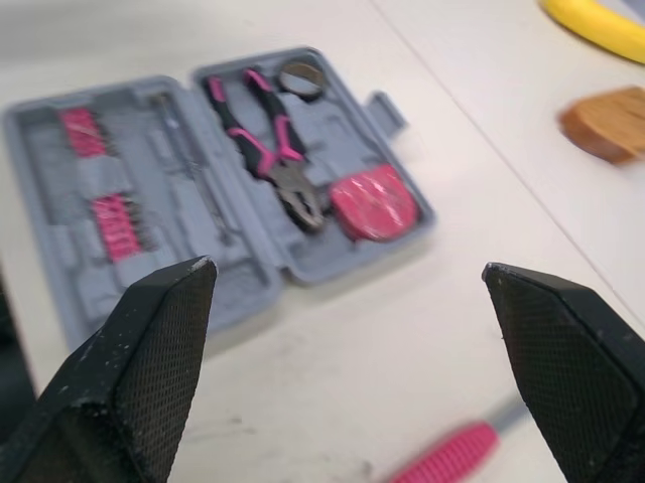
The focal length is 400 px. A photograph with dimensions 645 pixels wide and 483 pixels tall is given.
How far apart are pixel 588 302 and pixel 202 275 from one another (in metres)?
0.079

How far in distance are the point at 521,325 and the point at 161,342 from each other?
73 millimetres

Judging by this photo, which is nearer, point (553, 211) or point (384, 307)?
point (384, 307)

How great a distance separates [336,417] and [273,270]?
9.7cm

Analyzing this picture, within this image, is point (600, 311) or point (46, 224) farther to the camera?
point (46, 224)

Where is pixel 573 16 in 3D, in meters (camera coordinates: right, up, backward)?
(0.311, 0.283, -0.480)

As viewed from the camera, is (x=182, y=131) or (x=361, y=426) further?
(x=182, y=131)

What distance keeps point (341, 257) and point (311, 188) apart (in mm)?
55

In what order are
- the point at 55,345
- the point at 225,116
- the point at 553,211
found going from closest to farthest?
1. the point at 55,345
2. the point at 225,116
3. the point at 553,211

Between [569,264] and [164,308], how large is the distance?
1.137ft

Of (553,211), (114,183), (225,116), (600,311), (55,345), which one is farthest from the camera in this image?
(553,211)

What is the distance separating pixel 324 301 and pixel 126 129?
189mm

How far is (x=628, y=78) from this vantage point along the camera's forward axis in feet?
1.568

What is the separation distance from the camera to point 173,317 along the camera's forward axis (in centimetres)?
7.4

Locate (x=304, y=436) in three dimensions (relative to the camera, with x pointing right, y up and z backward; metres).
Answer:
(-0.011, -0.112, -0.228)

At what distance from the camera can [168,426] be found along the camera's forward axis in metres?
0.071

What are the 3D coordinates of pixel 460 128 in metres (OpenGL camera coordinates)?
(0.128, 0.109, -0.367)

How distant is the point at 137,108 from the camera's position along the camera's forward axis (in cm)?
29.2

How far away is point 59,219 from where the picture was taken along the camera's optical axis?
0.245 metres

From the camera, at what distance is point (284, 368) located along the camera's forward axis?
241 mm

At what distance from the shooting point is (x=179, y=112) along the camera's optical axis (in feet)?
0.944

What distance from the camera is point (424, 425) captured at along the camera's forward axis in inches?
9.57

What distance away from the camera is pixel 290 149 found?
0.295 m
